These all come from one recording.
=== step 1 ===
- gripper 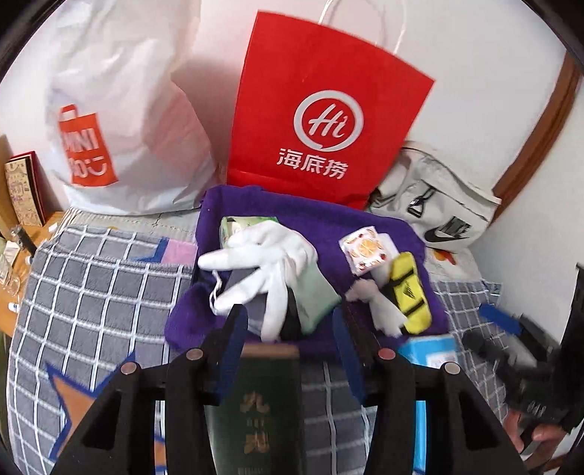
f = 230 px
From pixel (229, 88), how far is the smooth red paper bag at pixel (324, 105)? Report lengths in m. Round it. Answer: 0.16
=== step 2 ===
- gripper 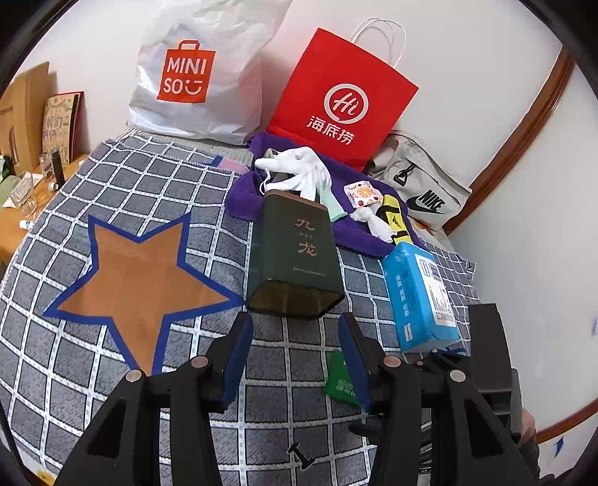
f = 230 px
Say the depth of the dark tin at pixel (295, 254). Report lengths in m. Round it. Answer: 0.20
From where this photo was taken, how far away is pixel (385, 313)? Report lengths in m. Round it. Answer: 0.30
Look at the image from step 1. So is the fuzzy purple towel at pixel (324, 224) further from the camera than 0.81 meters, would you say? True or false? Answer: False
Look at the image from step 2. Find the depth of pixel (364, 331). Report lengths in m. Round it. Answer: 0.26
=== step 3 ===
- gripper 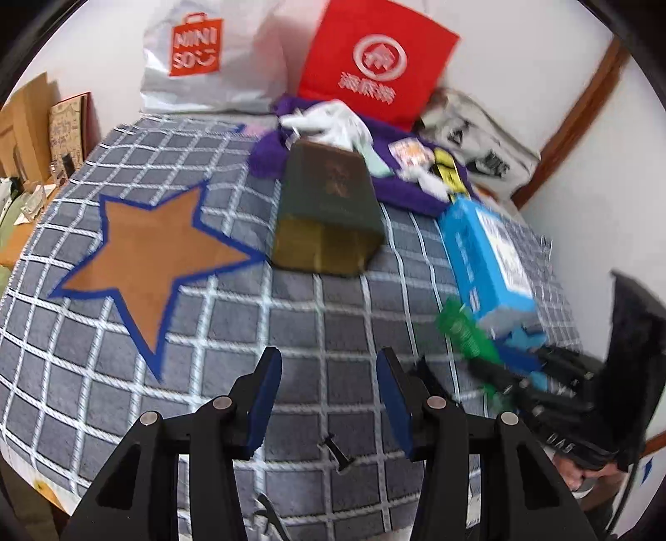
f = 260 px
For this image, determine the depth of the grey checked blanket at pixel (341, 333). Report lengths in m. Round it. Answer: 0.20
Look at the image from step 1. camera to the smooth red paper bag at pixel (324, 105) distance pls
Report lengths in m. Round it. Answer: 0.24
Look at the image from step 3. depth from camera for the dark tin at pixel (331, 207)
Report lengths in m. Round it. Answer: 0.17
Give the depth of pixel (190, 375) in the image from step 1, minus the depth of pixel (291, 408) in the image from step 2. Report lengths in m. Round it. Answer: -0.11
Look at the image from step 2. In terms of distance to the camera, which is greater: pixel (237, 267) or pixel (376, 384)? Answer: pixel (237, 267)
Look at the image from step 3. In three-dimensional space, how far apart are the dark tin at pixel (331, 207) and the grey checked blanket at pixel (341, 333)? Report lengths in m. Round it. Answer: 0.09
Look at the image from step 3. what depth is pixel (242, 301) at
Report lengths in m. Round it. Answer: 0.18
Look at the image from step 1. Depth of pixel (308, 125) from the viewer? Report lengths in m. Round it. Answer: 0.26
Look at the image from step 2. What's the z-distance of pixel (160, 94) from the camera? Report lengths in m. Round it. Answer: 0.24
